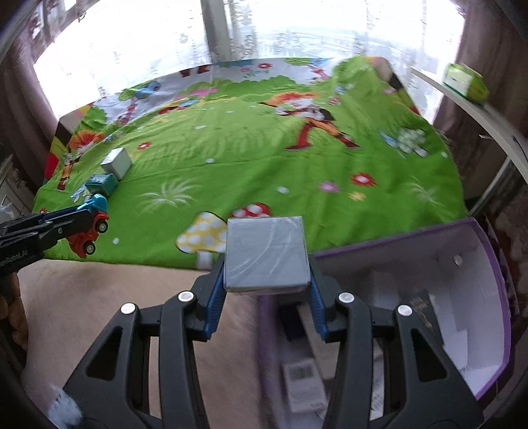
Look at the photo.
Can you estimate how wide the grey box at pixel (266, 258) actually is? 4.2 centimetres
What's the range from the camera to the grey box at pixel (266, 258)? 10.0 centimetres
